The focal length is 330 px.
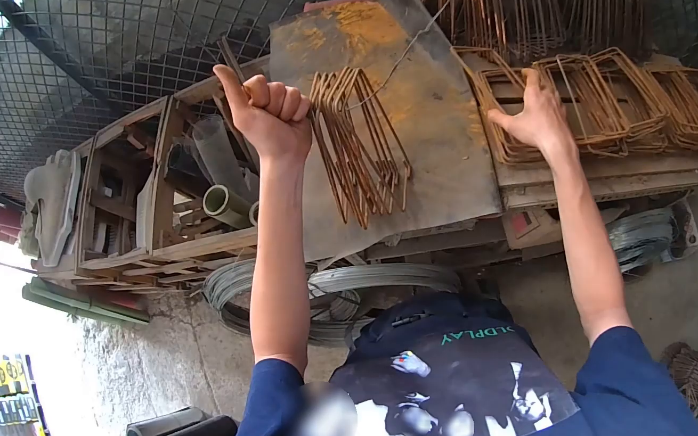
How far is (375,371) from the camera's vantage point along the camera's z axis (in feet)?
1.112

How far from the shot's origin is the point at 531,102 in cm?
36.0

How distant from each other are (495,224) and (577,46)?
1.583 ft

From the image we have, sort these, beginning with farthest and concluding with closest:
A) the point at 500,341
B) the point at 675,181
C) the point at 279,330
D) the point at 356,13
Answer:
the point at 356,13 → the point at 675,181 → the point at 279,330 → the point at 500,341

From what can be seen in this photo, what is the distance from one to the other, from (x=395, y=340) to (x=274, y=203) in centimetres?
23.5

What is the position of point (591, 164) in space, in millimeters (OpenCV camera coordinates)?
(415, -95, 448)

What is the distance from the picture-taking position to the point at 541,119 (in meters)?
0.342

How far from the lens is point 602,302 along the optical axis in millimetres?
301

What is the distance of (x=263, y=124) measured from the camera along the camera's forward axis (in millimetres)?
286

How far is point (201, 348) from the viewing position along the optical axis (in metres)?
1.618

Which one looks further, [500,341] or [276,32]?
[276,32]

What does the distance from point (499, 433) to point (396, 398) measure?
0.350ft

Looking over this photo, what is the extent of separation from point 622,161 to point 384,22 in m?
0.584

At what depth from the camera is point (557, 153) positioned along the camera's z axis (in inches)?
12.93

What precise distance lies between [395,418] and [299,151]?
264 millimetres

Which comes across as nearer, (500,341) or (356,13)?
(500,341)

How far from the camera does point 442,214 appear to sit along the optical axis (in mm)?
478

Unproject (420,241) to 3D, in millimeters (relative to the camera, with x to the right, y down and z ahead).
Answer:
(175, 58, 794)

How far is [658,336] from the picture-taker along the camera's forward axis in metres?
1.072

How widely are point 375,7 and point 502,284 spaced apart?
1.332 metres

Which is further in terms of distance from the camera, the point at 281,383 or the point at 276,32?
the point at 276,32

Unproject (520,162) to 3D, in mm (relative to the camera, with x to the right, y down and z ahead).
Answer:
(273, -91, 472)

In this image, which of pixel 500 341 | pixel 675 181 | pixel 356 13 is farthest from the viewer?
pixel 356 13
